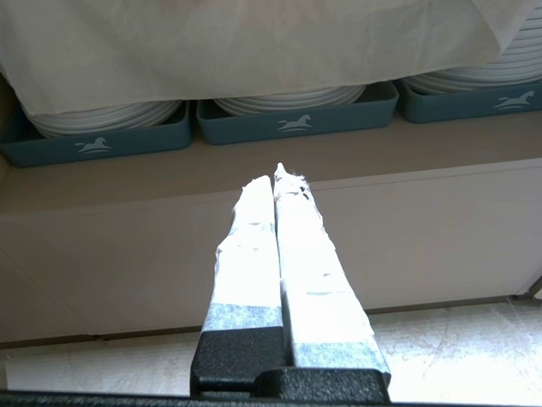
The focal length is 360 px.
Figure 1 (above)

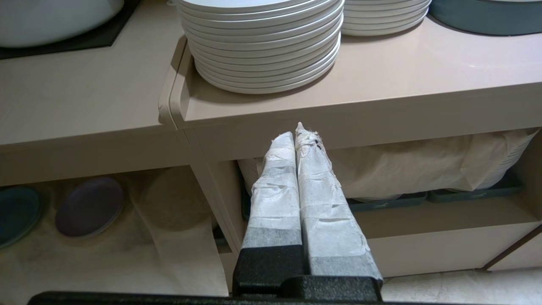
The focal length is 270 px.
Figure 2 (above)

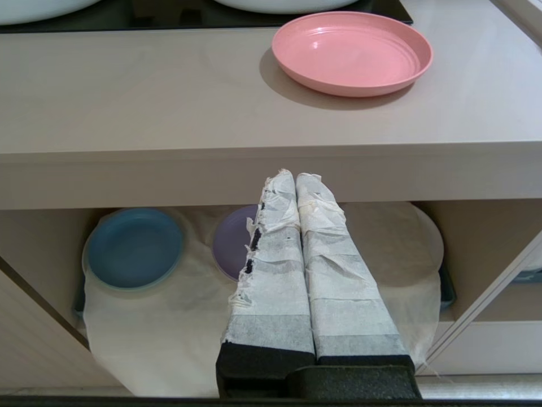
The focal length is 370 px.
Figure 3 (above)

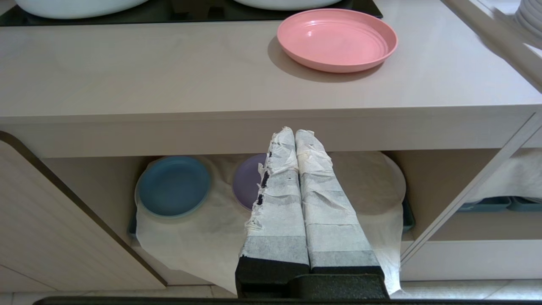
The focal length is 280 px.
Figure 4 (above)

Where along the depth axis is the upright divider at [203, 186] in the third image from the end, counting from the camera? 20 inches
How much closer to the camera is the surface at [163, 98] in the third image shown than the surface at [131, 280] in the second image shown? 12 inches
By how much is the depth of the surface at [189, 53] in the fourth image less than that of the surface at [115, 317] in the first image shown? 6 inches
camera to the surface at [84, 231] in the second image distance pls 29 inches
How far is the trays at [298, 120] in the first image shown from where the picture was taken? 18 inches
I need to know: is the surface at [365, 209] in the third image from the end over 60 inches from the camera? no
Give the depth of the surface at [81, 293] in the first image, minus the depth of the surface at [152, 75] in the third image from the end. 4 inches
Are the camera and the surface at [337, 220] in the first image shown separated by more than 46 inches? no
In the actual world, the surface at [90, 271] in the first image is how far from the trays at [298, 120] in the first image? 14 inches
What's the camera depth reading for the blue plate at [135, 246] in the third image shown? 30 inches
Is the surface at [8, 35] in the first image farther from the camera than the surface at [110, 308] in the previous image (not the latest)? no
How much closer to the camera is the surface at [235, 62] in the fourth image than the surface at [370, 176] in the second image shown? 8 inches
